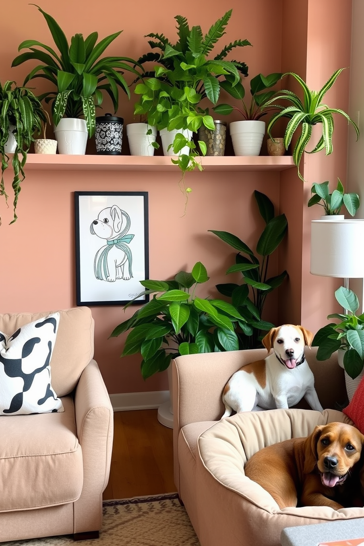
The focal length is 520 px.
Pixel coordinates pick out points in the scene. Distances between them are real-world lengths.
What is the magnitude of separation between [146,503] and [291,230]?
1.67m

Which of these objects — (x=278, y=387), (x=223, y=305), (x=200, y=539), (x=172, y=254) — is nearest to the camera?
(x=200, y=539)

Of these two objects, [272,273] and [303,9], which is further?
[272,273]

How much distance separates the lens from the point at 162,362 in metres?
2.82

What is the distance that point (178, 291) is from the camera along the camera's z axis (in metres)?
2.62

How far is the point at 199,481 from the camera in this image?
175 centimetres

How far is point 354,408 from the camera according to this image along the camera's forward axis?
1.87 meters

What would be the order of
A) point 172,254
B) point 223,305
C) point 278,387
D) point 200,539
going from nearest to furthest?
point 200,539, point 278,387, point 223,305, point 172,254

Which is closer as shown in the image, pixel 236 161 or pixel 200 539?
pixel 200 539

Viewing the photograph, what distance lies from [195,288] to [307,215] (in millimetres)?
815

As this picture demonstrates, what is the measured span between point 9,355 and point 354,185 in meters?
1.90

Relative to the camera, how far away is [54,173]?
118 inches

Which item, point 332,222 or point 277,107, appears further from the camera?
point 277,107

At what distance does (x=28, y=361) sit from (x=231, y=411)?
87cm

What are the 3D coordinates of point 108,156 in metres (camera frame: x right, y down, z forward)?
(-0.39, -0.62, 2.76)

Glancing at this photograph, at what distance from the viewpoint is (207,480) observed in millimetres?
1641

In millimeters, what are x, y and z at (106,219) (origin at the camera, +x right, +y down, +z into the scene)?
(-444, -316, 3068)

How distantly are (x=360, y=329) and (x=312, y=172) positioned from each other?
3.33ft

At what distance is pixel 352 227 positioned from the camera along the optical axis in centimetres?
220

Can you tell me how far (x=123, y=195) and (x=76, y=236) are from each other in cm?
37

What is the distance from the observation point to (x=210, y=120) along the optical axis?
8.61 feet

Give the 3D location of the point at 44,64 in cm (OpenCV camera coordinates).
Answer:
(-79, -119, 295)

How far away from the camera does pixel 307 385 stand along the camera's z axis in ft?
7.29
